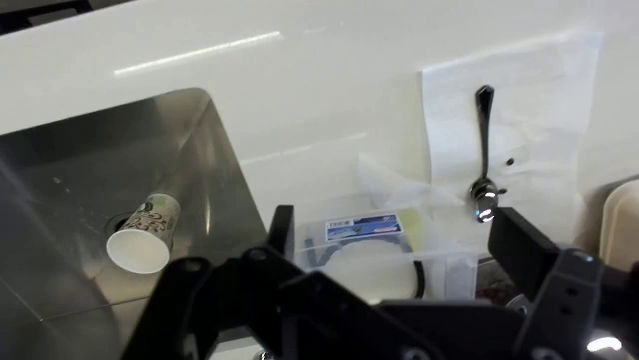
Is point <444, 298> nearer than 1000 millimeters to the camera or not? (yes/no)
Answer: Yes
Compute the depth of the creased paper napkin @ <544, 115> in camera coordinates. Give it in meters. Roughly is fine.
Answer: 0.41 meters
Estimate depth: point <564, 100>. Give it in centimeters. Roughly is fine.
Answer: 41 centimeters
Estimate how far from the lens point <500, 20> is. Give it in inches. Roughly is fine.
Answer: 14 inches
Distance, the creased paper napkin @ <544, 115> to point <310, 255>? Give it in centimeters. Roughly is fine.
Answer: 32 centimeters
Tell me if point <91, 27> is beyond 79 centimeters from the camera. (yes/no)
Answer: No
